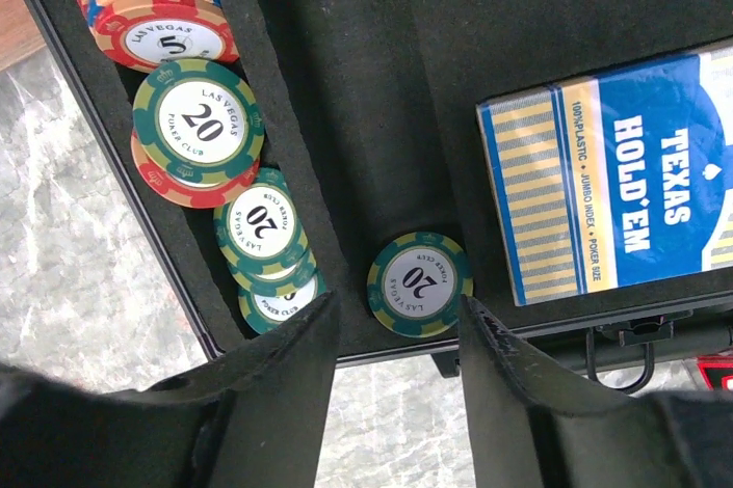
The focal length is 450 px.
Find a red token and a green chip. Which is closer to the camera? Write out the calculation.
Red token: pixel (150, 31), depth ≈ 12.7 cm
Green chip: pixel (419, 279), depth ≈ 16.3 cm
Depths: 12.7 < 16.3
Answer: red token
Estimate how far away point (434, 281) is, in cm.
16.2
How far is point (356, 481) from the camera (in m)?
0.274
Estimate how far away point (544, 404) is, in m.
0.060
